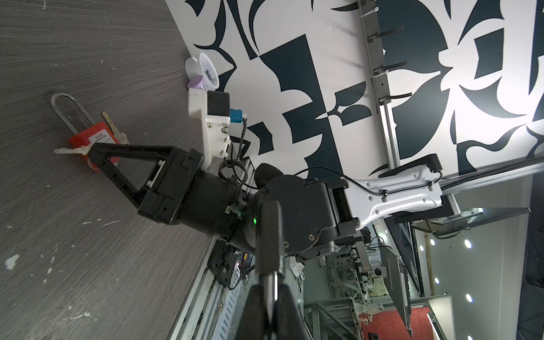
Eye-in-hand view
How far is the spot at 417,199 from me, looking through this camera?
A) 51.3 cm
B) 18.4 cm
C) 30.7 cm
C) 30.7 cm
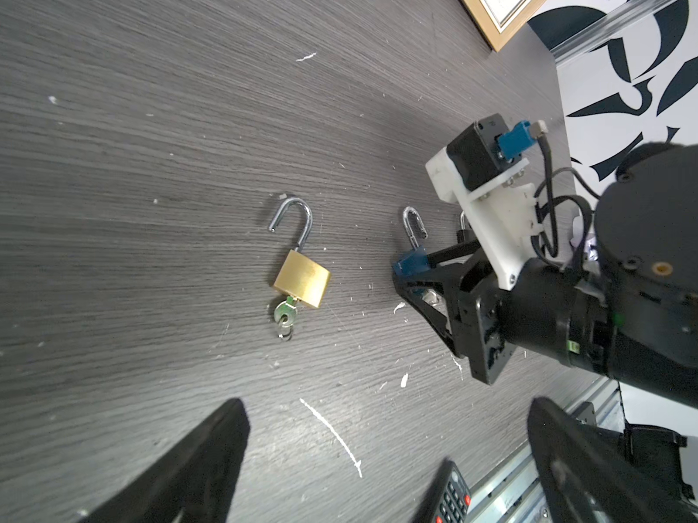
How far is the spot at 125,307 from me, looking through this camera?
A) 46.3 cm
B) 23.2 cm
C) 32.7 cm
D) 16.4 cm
D) 16.4 cm
